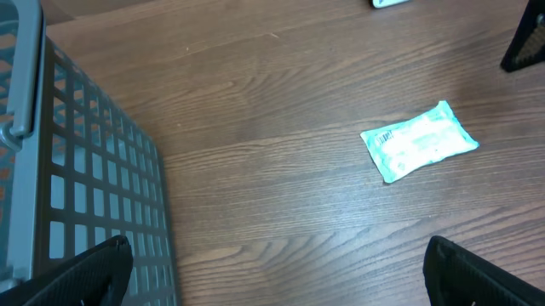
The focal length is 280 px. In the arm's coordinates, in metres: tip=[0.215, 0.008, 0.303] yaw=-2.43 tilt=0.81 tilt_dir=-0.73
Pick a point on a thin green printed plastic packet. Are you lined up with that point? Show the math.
Thin green printed plastic packet: pixel (415, 143)
Spot straight below the gripper: (302, 253)
Gap right in the image ≈ 0.169 m
Gap up in the image ≈ 0.153 m
Image right, in the arm's axes = (cos(yaw), sin(yaw)) = (cos(-2.43), sin(-2.43)) = (-0.757, -0.653)
Image up, in the arm's axes = (-sin(yaw), cos(yaw)) = (0.653, -0.757)
Move = gap right · image right + gap up · image up = 0.169 · (-0.757, -0.653) + 0.153 · (0.653, -0.757) = (-0.028, -0.226) m
Target = tip + move = (0.215, 0.008) + (-0.028, -0.226) = (0.187, -0.218) m
Length of the move = √((-0.028)² + (-0.226)²) = 0.228 m
Lined up (within 0.02 m)? 0.228 ≥ 0.02, so no
